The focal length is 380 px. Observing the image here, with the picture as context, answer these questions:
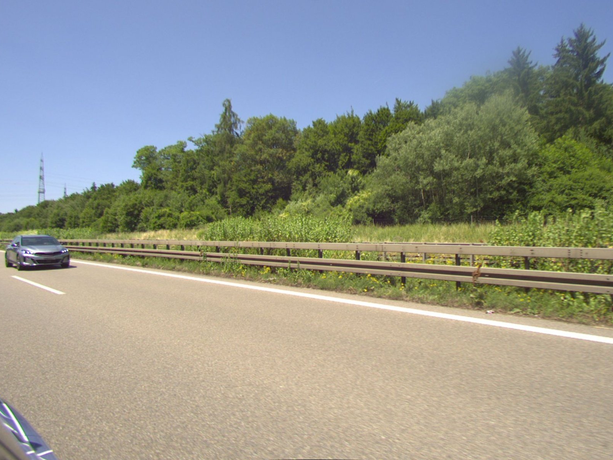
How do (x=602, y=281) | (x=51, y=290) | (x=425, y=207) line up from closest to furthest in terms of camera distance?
(x=602, y=281) → (x=51, y=290) → (x=425, y=207)

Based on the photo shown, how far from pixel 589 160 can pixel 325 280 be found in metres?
34.5

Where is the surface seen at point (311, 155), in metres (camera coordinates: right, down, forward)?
(1.11, -14.84, 78.54)

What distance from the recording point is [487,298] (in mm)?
7138

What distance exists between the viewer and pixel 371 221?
42574 millimetres

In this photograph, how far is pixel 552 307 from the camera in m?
6.44

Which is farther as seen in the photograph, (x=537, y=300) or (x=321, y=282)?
(x=321, y=282)

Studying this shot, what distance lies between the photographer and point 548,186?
3194cm

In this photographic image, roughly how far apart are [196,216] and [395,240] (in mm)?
67448

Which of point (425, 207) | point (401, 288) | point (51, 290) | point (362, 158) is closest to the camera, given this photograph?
point (401, 288)

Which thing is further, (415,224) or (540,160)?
(415,224)

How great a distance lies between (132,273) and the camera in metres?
15.1

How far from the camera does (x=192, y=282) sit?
467 inches

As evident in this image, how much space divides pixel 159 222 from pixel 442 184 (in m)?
60.2

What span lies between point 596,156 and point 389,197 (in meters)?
19.9

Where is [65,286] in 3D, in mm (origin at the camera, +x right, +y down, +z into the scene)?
(-7027, 1597, 11373)

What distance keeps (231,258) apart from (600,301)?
33.6 ft

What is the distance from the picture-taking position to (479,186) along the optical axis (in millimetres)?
37290

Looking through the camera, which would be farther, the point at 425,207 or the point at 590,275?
the point at 425,207

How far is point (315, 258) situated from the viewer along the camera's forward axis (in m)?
10.4

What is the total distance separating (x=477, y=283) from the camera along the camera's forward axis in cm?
772

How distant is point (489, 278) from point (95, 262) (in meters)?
20.7

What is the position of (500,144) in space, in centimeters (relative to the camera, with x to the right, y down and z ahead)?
(1715, -734, 3324)
